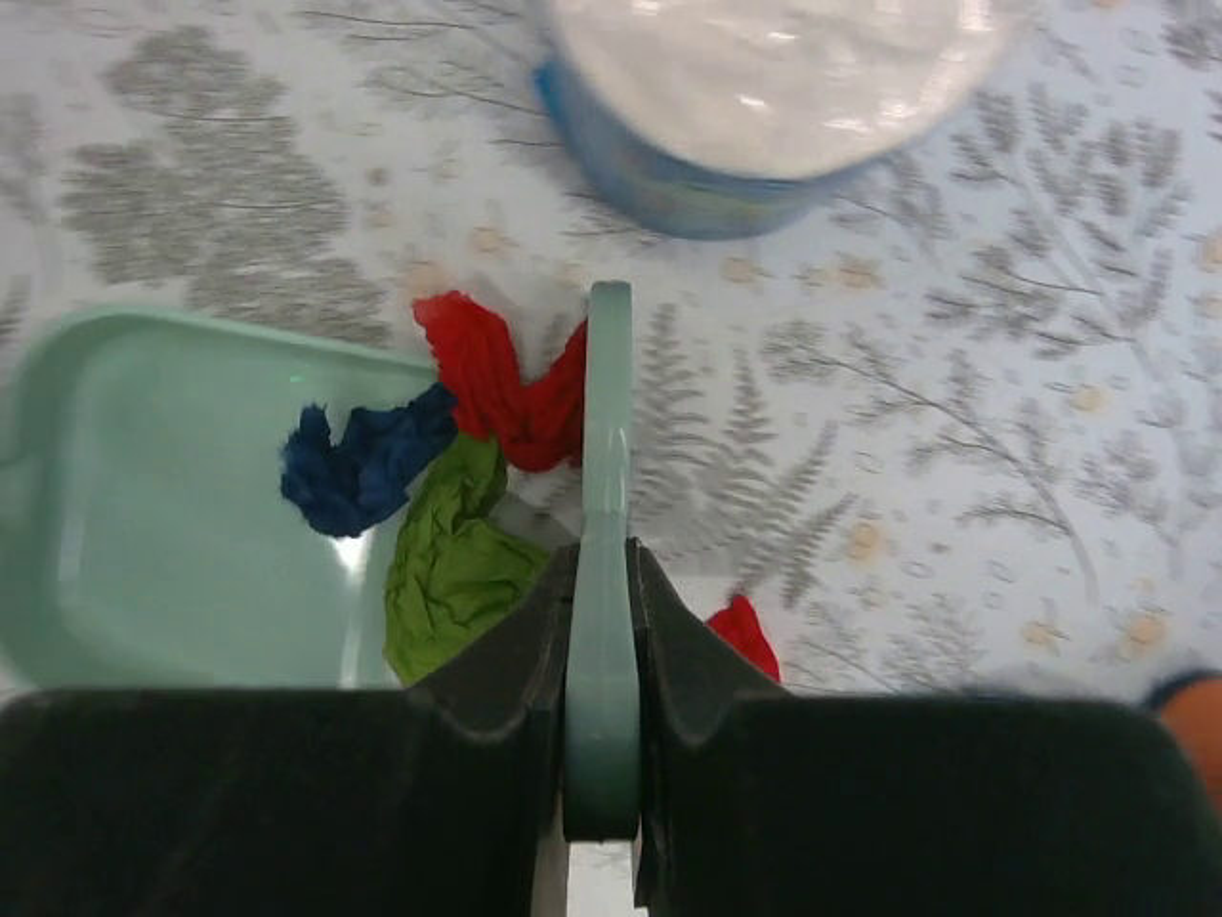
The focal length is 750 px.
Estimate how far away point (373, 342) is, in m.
0.26
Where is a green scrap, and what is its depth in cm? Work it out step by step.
Pixel: (461, 574)
Endpoints: (392, 667), (505, 486)
Size in the image = sqrt((505 - 392)^2 + (667 - 486)^2) = 213 px
Physical size: about 7.5 cm
Depth = focal length * physical size / size in the image = 750 * 7.5 / 213 = 26.4 cm
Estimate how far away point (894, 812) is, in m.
0.03
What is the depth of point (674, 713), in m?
0.07
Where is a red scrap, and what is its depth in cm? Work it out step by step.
Pixel: (736, 621)
Endpoints: (726, 610), (778, 661)
Size in the image = sqrt((778 - 726)^2 + (661 - 610)^2) = 73 px
Physical size: about 2.8 cm
Depth = focal length * physical size / size in the image = 750 * 2.8 / 73 = 28.8 cm
